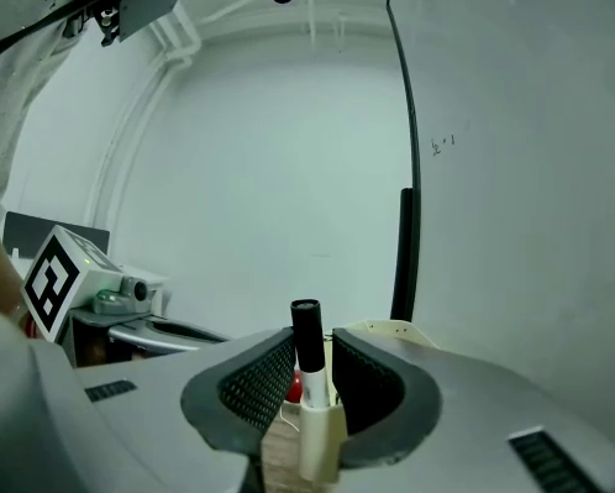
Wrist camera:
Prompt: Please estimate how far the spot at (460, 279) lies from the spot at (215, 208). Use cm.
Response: Roughly 149.1 cm in a straight line.

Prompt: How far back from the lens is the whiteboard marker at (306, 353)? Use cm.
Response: I'd say 10.3 cm.

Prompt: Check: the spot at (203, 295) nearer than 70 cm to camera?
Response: No

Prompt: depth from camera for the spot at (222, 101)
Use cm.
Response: The depth is 138.3 cm.

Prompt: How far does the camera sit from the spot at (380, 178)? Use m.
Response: Depth: 1.210 m.

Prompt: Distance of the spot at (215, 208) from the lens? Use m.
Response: It's 1.324 m away.

